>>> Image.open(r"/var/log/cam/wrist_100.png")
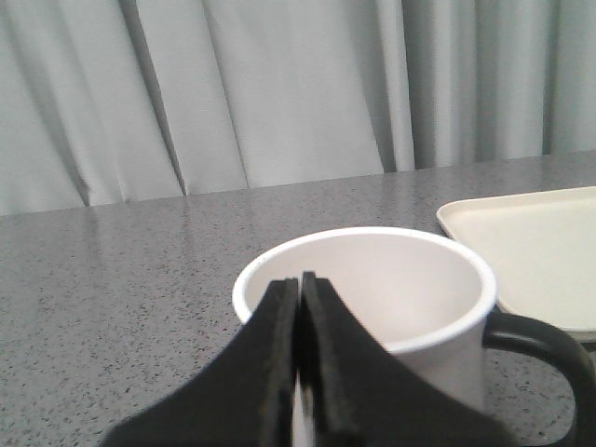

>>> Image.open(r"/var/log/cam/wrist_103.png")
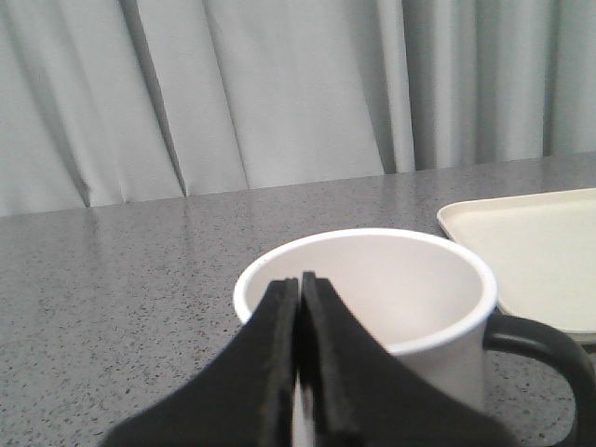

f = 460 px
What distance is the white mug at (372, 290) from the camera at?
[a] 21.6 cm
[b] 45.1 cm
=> a
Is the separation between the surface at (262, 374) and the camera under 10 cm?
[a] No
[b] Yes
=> b
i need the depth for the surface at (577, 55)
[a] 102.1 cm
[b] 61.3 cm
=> b
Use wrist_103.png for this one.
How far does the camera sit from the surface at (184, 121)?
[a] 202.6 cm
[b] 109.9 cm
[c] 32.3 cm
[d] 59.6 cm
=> d
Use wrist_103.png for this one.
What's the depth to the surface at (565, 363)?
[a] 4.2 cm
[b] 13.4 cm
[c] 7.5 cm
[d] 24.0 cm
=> b
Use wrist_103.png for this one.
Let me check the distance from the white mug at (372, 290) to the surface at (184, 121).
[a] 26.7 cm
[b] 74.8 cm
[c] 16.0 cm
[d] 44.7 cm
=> d
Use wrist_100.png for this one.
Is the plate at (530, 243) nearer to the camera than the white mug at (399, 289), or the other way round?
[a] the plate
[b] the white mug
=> b
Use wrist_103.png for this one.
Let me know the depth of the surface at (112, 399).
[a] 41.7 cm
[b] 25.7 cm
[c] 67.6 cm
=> b
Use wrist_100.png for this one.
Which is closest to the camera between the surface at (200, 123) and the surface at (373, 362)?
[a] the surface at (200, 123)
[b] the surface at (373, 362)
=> b
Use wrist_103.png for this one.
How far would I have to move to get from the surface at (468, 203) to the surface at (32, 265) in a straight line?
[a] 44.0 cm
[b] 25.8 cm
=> a
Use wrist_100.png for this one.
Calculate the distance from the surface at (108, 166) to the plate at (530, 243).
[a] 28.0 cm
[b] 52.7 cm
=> b
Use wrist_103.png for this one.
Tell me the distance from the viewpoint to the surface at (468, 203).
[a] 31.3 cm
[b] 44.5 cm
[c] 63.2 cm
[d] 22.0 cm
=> b
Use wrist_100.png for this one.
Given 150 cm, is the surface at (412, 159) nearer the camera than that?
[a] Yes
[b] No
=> a
